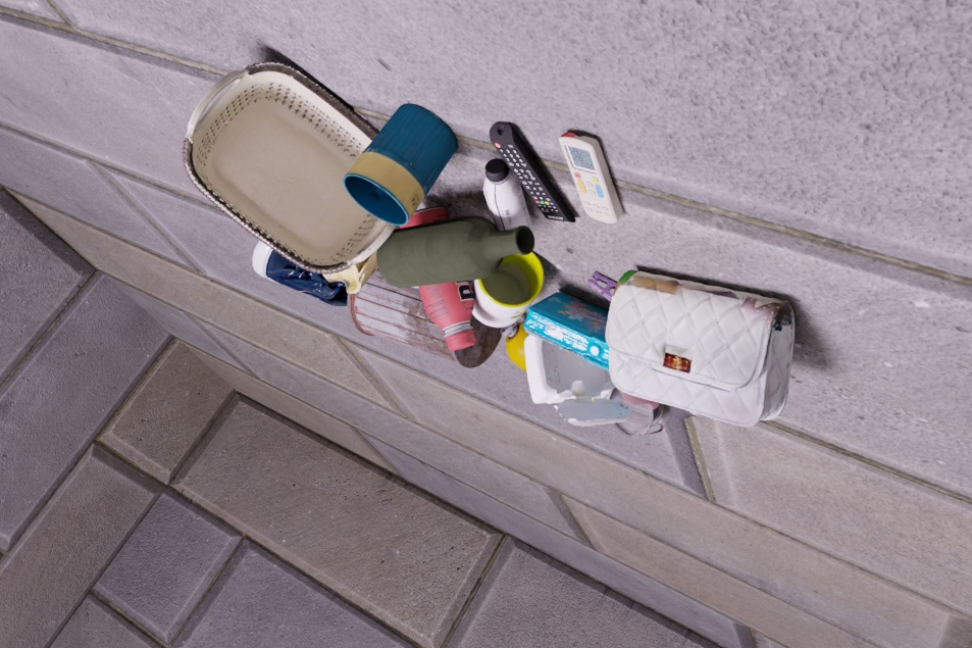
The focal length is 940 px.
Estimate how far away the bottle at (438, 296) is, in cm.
116.3
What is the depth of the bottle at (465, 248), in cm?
104.7
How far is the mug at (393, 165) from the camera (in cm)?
102.0
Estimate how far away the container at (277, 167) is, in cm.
110.9
